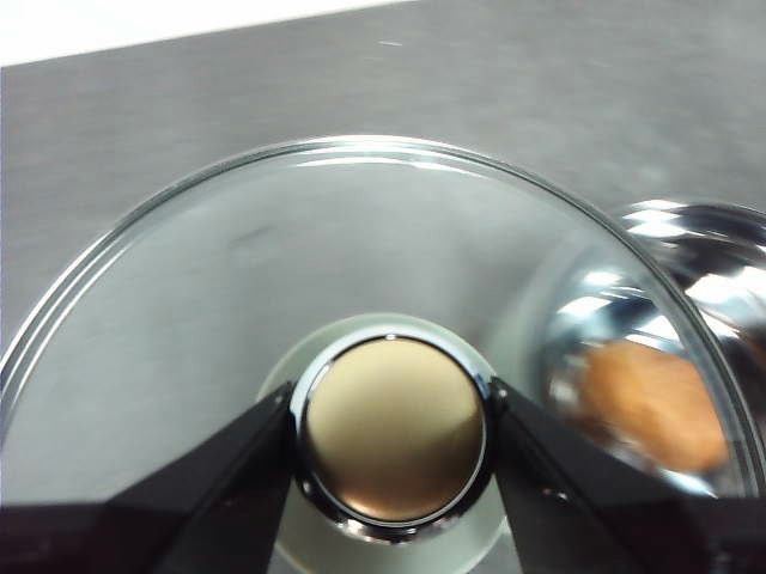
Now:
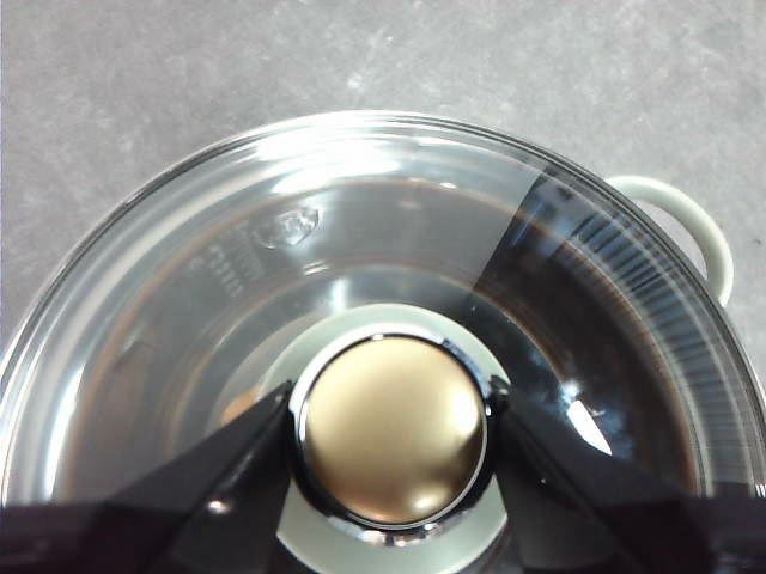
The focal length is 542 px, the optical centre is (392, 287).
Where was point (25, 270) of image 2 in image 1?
[388, 229]
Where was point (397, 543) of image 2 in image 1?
moved
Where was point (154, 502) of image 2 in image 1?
on the gripper
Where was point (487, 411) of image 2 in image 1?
moved
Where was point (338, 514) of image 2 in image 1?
moved
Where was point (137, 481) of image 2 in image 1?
on the gripper
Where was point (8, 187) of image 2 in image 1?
[384, 171]
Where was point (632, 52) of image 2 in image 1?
out of view
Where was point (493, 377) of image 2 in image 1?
on the gripper
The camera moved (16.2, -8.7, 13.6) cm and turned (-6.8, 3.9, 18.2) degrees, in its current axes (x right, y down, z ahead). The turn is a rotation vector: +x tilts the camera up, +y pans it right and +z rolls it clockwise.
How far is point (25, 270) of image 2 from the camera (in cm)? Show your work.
Match in image 1: (388, 229)
Lens distortion: small
Corrected for the turn = (388, 229) rotated by (6.8, -3.9, -18.2) degrees = (322, 174)
Shift in x = 322 − 25 = 297 px
Pixels from centre = 322 − 392 = -70 px
Depth = (focal length × move right − pixels from centre × move ahead) ÷ shift = (542 × 16.2 − (-70) × 13.6) ÷ 297 = (8780.4 − (-952)) ÷ 297 = 9732.4 ÷ 297 = 32.8 cm
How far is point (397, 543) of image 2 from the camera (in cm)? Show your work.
Match in image 1: it moved, so can't triangulate
Depth ≈ 11.6 cm
